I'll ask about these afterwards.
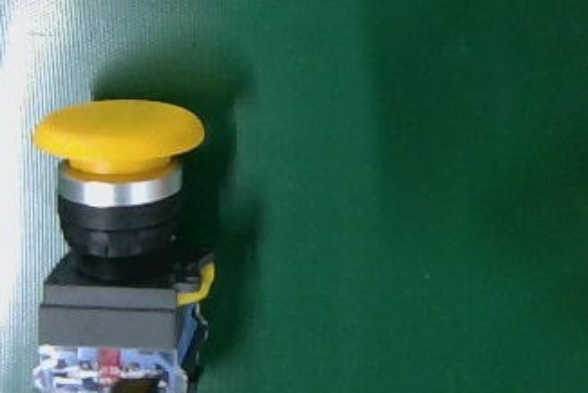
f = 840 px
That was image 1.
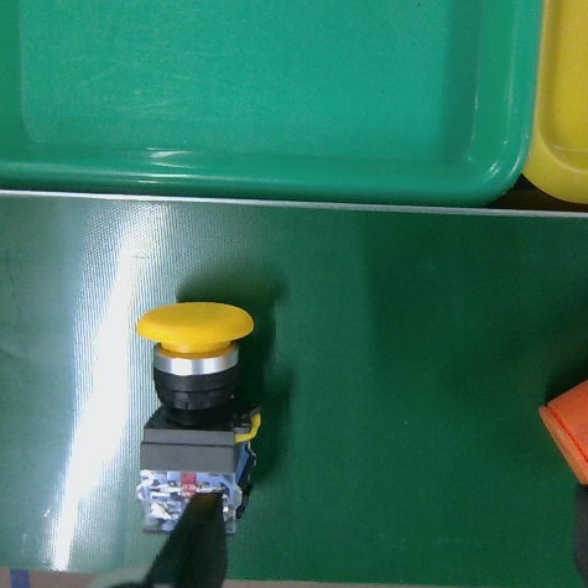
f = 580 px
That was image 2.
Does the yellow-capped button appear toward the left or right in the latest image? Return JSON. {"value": "left"}
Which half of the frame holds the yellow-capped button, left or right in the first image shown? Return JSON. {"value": "left"}
